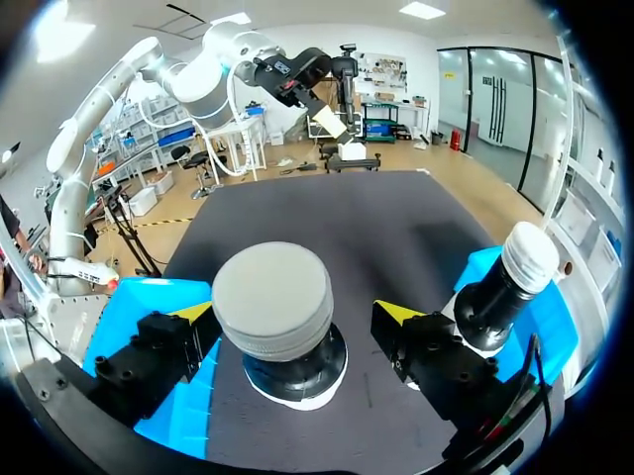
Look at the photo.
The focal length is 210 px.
<question>I want to know how far the spot at x=272, y=406 is from the camera.</question>
<answer>0.5 feet.</answer>
<question>How far does the spot at x=249, y=62 sit from the spot at x=272, y=406?</question>
<answer>1.5 feet.</answer>
<question>How far does the camera sit from the spot at x=160, y=137?</question>
<answer>10.7 feet.</answer>
<question>For the spot at x=255, y=94 and the spot at x=384, y=161, how much farther from the camera is the first?</question>
<answer>1.9 feet.</answer>
<question>whether the spot at x=458, y=116 is farther from the viewer than the spot at x=155, y=206
Yes or no?</question>
<answer>Yes.</answer>
<question>How far off is the spot at x=249, y=62 from whoever took this picture?</question>
<answer>0.8 feet.</answer>
<question>Measure how far the spot at x=255, y=94 and the spot at x=160, y=137 are from each other.</question>
<answer>7.0 feet.</answer>
